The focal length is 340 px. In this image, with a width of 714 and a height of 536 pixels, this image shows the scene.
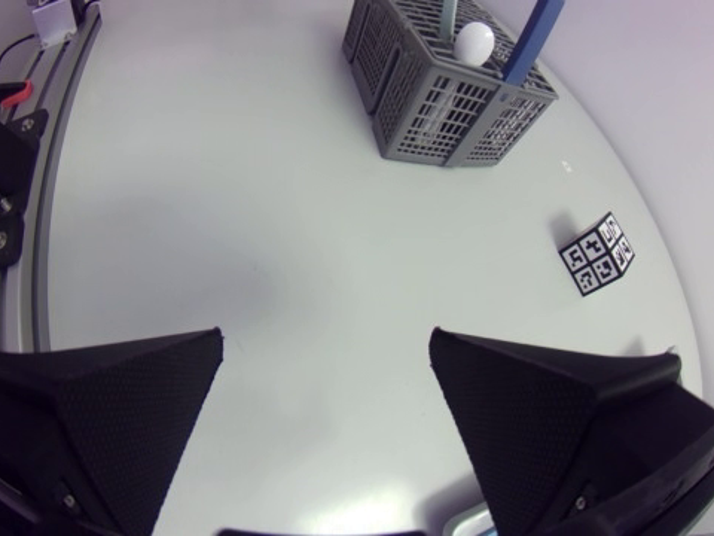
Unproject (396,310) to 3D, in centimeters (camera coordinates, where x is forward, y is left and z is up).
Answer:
(24.9, -2.9, -3.2)

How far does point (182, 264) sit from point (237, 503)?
169 mm

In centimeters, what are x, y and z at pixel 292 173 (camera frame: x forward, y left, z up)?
(27.2, 5.4, 7.9)

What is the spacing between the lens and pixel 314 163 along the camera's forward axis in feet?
0.927

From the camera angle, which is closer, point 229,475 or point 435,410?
point 229,475

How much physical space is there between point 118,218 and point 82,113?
0.157 m

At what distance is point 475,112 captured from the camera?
249 mm

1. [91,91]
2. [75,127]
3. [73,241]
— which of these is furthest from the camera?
[91,91]

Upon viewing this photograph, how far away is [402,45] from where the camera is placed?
243mm

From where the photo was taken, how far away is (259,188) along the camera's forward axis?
0.258 m

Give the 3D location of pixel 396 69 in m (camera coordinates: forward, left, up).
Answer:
(0.262, -0.038, 0.175)

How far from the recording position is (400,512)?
7.48 inches

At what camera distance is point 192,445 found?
6.83 inches

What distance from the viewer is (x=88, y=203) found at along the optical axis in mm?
209

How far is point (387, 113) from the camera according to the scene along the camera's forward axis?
0.290 meters

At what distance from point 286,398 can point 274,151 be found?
202 mm

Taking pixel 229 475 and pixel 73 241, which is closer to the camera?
pixel 229 475

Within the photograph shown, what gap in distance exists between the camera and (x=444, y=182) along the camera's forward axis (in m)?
0.316

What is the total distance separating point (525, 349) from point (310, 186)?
23.5cm

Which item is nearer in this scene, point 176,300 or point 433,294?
point 176,300

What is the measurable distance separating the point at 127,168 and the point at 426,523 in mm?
367

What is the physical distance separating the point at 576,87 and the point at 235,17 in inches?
27.26

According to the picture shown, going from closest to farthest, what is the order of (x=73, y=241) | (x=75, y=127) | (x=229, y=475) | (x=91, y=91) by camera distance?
(x=229, y=475)
(x=73, y=241)
(x=75, y=127)
(x=91, y=91)
